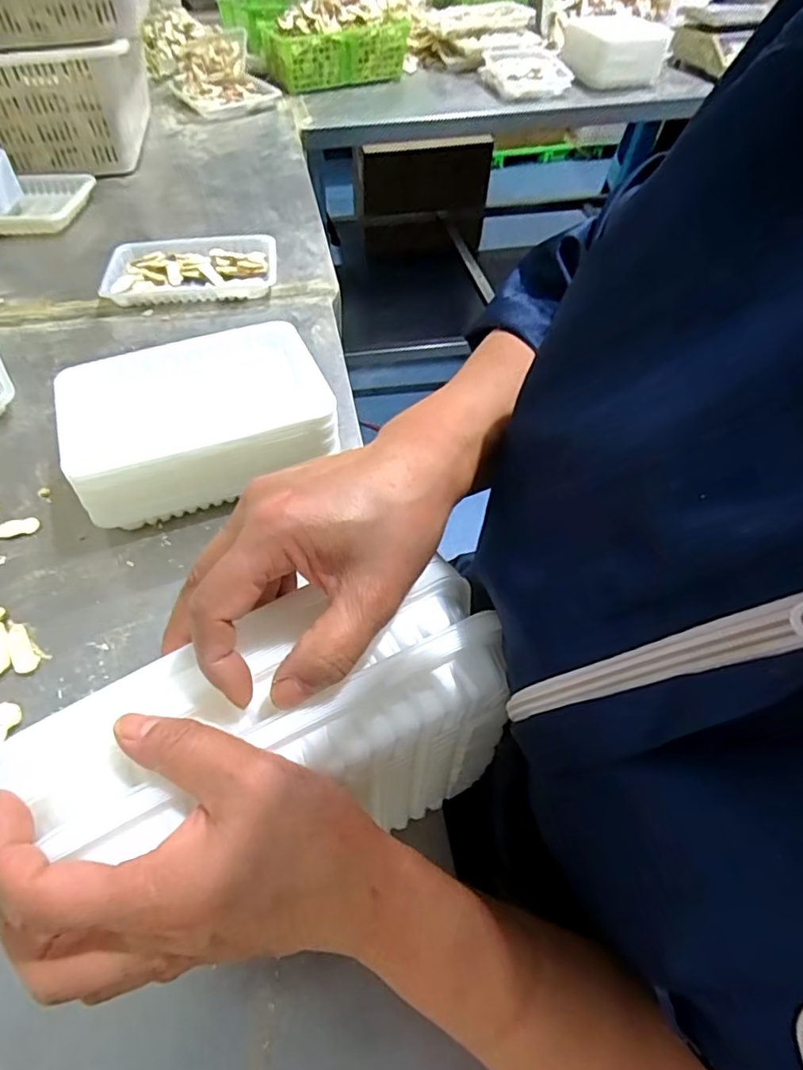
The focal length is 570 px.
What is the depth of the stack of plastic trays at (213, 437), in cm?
54.1
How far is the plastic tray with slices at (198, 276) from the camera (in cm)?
81.2
